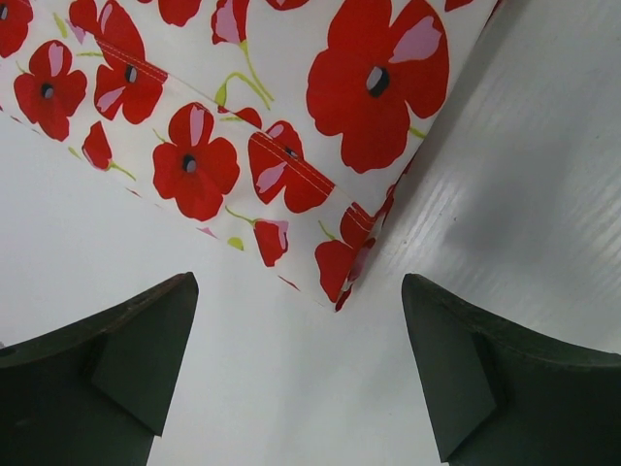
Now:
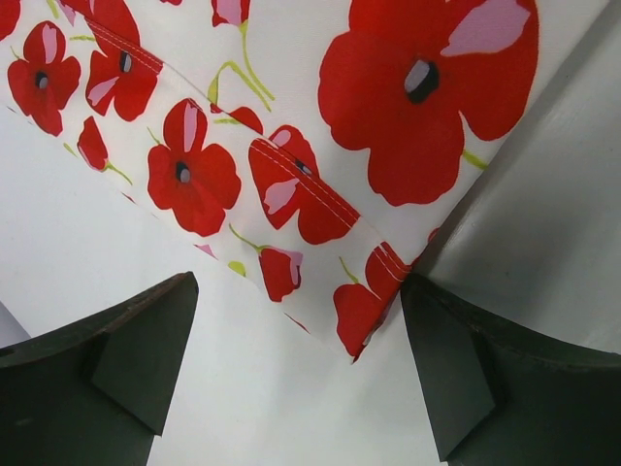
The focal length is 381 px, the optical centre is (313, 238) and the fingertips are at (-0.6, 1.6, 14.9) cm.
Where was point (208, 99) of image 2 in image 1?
[215, 102]
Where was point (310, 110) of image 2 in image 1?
[299, 108]
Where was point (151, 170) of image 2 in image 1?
[157, 165]
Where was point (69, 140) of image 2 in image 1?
[74, 144]
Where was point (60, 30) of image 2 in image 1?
[67, 48]
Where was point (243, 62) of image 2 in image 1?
[249, 72]
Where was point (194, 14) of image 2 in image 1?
[196, 34]
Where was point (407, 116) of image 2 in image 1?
[369, 106]
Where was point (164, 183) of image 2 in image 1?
[170, 175]
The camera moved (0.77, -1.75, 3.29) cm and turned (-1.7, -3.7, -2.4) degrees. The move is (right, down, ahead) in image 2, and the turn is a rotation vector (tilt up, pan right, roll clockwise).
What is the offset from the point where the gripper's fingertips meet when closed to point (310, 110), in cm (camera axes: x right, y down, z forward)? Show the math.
Same point in image 1: (299, 108)
Lens distortion: small
With the camera's turn undone = (299, 108) rotated by (1.7, 3.7, 2.4) degrees = (329, 95)
Parallax in x = 329 - 310 = 19 px
Pixels from centre = 329 - 313 = 16 px
Depth = (focal length * move right - pixels from centre * move ahead) / parallax = (381 * 0.77 - 16 * 3.29) / 19 = (293.37 - 52.64) / 19 = 240.73 / 19 = 12.7 cm
Right of the camera = (x - centre x) * depth / focal length = (310 - 313) * 12.7 / 381 = -0.1 cm
Down from the camera = (y - centre y) * depth / focal length = (110 - 238) * 12.7 / 381 = -4.3 cm
From the fingertips = (right, down, depth) - fingertips = (-0.1, -4.3, 12.7) - (-0.6, 1.6, 14.9) = (0.5, -5.9, -2.2) cm
Between the fingers? no
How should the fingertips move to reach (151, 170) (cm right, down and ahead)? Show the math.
Same point in image 1: (157, 165)
Lens distortion: small
With the camera's turn undone = (157, 165) rotated by (1.7, 3.7, 2.4) degrees = (187, 149)
Parallax in x = 187 - 151 = 36 px
Pixels from centre = 187 - 313 = -126 px
Depth = (focal length * move right - pixels from centre * move ahead) / parallax = (381 * 0.77 - (-126) * 3.29) / 36 = (293.37 - (-414.54)) / 36 = 707.91 / 36 = 19.7 cm
Right of the camera = (x - centre x) * depth / focal length = (151 - 313) * 19.7 / 381 = -8.4 cm
Down from the camera = (y - centre y) * depth / focal length = (170 - 238) * 19.7 / 381 = -3.5 cm
From the fingertips = (right, down, depth) - fingertips = (-8.4, -3.5, 19.7) - (-0.6, 1.6, 14.9) = (-7.8, -5.1, 4.8) cm
Between the fingers? no
